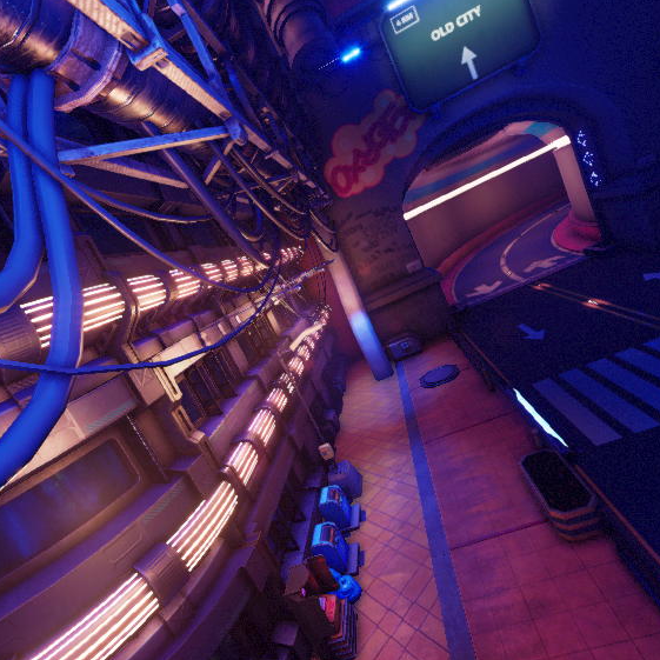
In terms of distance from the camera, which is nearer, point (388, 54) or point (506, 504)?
point (506, 504)

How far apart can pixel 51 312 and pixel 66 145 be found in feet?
8.66

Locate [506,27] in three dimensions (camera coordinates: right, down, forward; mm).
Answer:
(9608, -16472, 20108)

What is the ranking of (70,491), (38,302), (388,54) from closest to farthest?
(38,302) → (70,491) → (388,54)

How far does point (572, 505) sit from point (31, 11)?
38.2 feet

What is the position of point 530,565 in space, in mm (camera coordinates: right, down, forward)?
(4453, 5224, 8436)

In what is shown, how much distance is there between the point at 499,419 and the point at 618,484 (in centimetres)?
448

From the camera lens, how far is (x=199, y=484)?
7.69m

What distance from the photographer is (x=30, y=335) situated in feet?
18.8

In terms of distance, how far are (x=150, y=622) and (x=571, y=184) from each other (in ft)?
125

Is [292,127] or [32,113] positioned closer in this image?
[32,113]

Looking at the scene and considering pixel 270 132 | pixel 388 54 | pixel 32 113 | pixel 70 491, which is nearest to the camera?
pixel 32 113

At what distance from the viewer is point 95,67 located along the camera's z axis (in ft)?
12.9

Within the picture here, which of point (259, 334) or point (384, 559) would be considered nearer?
point (384, 559)

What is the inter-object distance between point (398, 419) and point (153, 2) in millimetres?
15736

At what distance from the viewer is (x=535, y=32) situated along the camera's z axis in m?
20.0

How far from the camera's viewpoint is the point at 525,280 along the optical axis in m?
28.5

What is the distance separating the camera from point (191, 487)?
765 cm

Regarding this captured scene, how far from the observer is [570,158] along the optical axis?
29120 mm

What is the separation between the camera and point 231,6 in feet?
26.6

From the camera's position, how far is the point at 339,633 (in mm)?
8285

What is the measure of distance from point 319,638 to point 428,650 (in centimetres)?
227

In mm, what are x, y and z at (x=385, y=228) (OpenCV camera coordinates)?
(3559, -6523, 24028)
